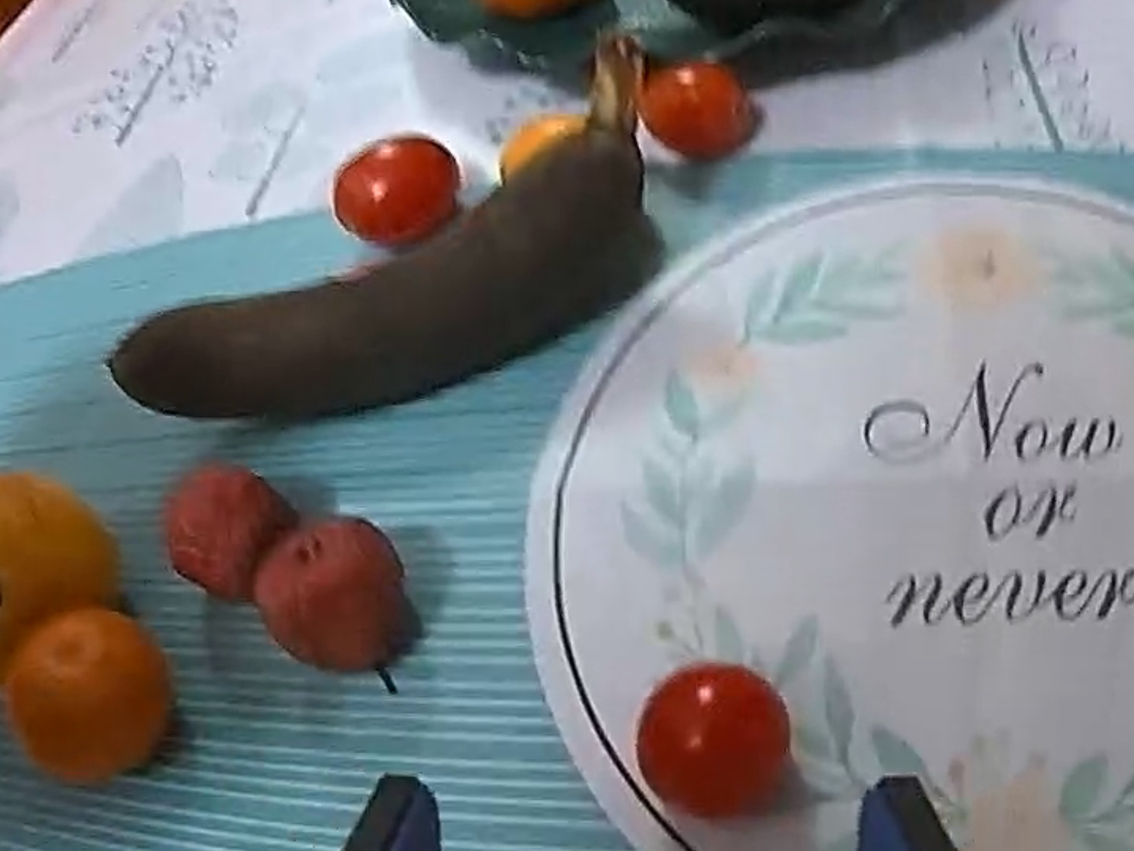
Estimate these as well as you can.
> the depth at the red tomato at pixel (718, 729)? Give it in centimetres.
15.9
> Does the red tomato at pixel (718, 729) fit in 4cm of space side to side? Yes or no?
Yes
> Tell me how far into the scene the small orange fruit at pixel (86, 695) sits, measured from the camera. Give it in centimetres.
17.7
